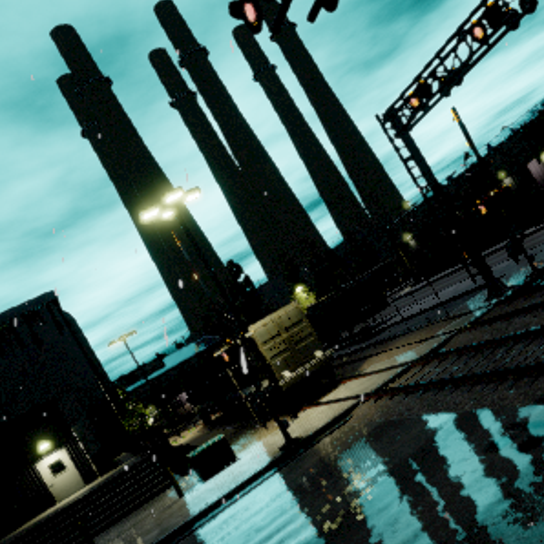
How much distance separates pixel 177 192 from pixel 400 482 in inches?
602

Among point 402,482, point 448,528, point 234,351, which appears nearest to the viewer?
point 448,528

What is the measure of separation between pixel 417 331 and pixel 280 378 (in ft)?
22.1

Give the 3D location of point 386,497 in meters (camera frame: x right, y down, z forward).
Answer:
(2.05, 3.97, 9.97)

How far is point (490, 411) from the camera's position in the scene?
35.8 ft

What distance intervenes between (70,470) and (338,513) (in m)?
26.2

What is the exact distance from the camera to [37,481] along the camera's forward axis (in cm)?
3276

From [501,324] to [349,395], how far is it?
616 cm

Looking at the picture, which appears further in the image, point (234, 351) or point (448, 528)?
point (234, 351)

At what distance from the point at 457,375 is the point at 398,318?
82.4ft

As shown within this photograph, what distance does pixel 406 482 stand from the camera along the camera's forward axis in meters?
10.0

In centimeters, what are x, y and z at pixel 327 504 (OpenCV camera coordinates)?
(118, 467, 1155)

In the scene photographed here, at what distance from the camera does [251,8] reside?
32.7 ft

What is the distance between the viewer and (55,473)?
109ft

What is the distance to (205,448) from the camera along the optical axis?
70.7ft

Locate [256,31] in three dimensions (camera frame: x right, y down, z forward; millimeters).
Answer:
(-180, -4067, 10190)

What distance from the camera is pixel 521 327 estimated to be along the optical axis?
16.1 metres

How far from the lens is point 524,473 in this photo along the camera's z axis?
761 cm

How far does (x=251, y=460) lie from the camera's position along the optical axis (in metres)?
19.9

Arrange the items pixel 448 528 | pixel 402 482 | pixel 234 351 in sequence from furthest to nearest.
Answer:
pixel 234 351
pixel 402 482
pixel 448 528

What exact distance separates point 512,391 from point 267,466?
8799 mm

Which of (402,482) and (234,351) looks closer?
(402,482)
